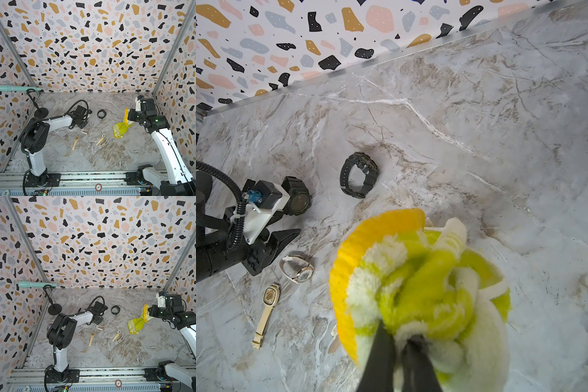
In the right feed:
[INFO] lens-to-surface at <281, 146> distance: 56cm
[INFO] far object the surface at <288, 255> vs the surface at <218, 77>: the surface at <218, 77>
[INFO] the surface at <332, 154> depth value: 50cm
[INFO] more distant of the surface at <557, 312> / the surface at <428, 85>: the surface at <428, 85>
